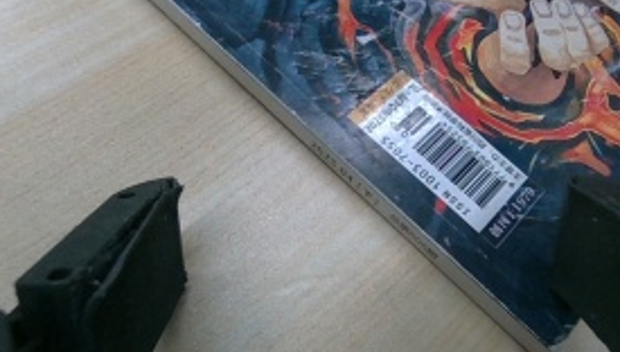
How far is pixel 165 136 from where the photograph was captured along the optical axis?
0.12 meters

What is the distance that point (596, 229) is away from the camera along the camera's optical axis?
7.6 cm

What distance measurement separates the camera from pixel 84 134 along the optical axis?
117mm

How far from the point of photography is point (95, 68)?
4.92 inches

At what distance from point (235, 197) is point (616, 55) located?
0.11 metres

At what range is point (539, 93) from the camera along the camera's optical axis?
0.12 m

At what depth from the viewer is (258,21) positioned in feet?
0.41

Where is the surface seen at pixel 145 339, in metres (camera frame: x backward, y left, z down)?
(-0.076, 0.025, 0.025)

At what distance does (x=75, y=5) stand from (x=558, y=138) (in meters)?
0.13

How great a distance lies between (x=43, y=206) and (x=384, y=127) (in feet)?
0.25

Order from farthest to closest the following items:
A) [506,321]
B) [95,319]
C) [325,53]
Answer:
1. [325,53]
2. [506,321]
3. [95,319]

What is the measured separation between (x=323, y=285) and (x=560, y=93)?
0.08 metres

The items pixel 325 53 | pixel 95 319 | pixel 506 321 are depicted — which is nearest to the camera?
pixel 95 319

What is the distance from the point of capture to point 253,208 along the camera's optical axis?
112 millimetres

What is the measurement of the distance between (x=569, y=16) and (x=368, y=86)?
64 millimetres

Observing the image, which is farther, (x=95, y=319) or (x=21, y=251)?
(x=21, y=251)

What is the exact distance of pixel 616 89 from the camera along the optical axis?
0.401 ft

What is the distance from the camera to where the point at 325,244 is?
0.357 feet

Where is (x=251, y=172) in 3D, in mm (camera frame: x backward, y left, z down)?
(-115, 14, -1)

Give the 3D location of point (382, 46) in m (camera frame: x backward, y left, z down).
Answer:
(-0.123, -0.018, -0.033)

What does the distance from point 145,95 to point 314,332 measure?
0.07m

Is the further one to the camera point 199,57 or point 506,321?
point 199,57
